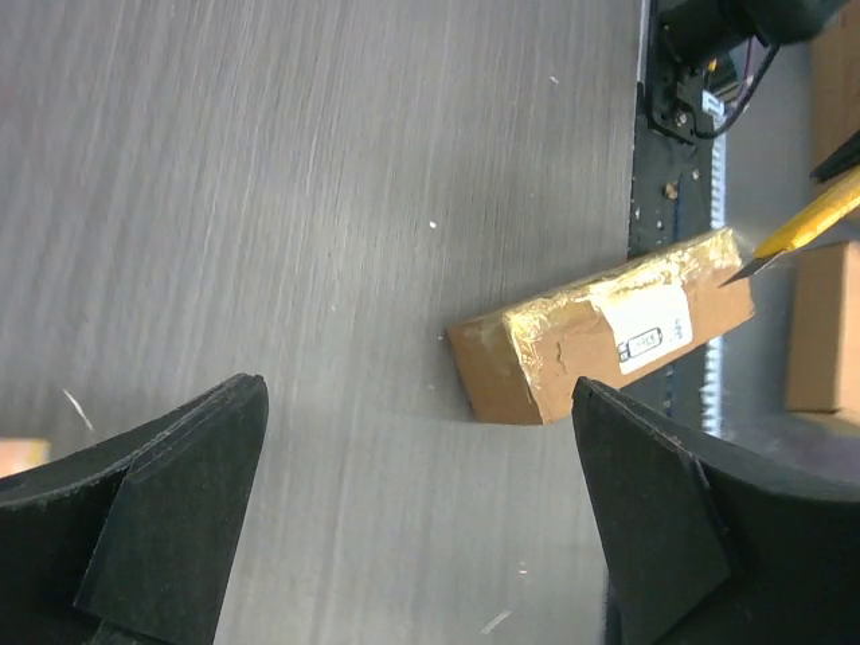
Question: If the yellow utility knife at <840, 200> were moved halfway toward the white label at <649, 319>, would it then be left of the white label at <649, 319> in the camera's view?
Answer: No

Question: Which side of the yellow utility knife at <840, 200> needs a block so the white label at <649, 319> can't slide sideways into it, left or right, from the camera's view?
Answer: Left

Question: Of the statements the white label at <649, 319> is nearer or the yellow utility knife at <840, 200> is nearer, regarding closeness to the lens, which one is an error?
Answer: The white label is nearer

